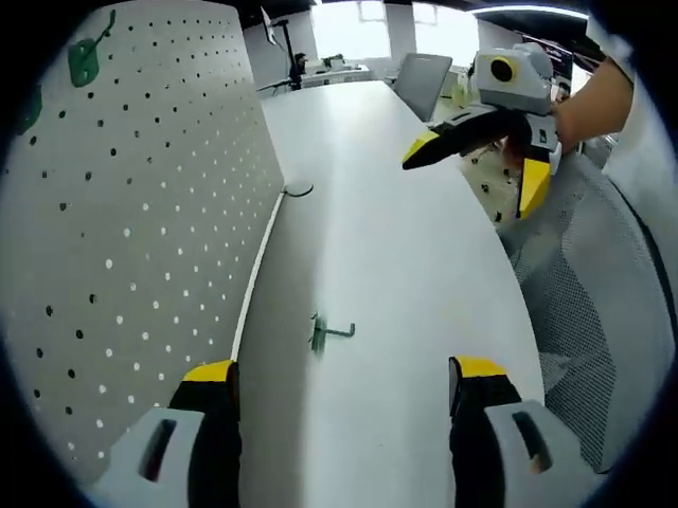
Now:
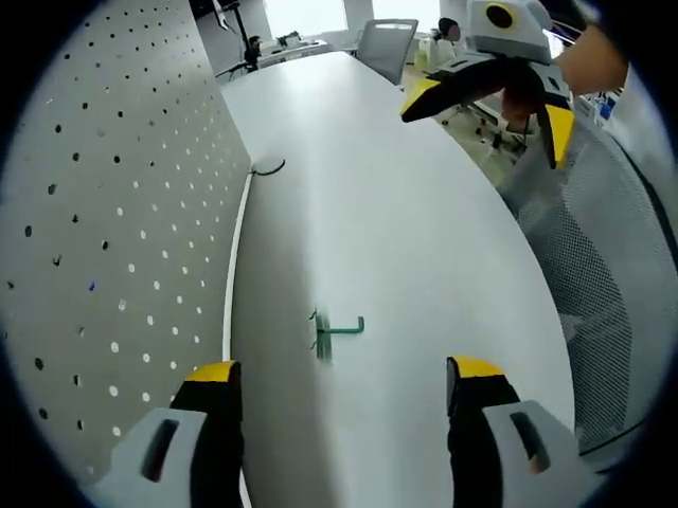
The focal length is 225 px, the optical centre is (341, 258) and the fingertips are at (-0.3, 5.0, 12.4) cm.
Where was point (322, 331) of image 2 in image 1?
[320, 329]
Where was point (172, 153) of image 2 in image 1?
[200, 161]
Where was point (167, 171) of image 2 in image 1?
[194, 177]
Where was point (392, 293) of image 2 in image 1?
[384, 308]
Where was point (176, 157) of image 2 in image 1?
[204, 165]
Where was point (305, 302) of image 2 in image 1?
[310, 305]
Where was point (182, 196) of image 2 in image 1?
[205, 202]
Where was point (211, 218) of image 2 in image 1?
[229, 227]
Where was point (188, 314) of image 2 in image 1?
[196, 311]
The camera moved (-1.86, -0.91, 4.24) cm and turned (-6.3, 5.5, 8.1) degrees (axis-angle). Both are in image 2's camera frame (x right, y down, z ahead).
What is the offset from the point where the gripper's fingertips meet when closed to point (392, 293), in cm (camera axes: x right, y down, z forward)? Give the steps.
Same point in image 1: (384, 308)
Lens distortion: small
With the camera's turn undone = (384, 308) rotated by (6.3, -5.5, -8.1) degrees = (366, 277)
Disparity in x = 366 − 392 = -26 px
Pixels from centre = 366 − 341 = 25 px
Depth = (focal length × move right − pixels from centre × move ahead) / disparity = (225 × (-1.86) − 25 × 4.24) / (-26) = (-418.5 − 106) / (-26) = -524.5 / (-26) = 20.2 cm
Right of the camera ≈ 4.7 cm
Down from the camera ≈ 3.3 cm
From the fingertips = (right, down, depth) − fingertips = (4.7, 3.3, 20.2) − (-0.3, 5.0, 12.4) = (5.0, -1.7, 7.8) cm
Between the fingers? no
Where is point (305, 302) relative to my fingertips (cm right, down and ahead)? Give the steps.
Same point in image 1: (310, 305)
Lens distortion: small
With the camera's turn undone = (310, 305) rotated by (6.3, -5.5, -8.1) degrees = (294, 286)
Disparity in y = 286 − 302 = -16 px
Pixels from centre = 286 − 258 = 28 px
Depth = (focal length × move down − pixels from centre × move ahead) / disparity = (225 × (-0.91) − 28 × 4.24) / (-16) = (-204.75 − 118.72) / (-16) = -323.47 / (-16) = 20.2 cm
Right of the camera = (x − centre x) × depth / focal length = (305 − 341) × 20.2 / 225 = -3.2 cm
Down from the camera = (y − centre y) × depth / focal length = (302 − 258) × 20.2 / 225 = 4.0 cm
From the fingertips = (right, down, depth) − fingertips = (-3.2, 4.0, 20.2) − (-0.3, 5.0, 12.4) = (-2.9, -1.0, 7.8) cm
Between the fingers? no
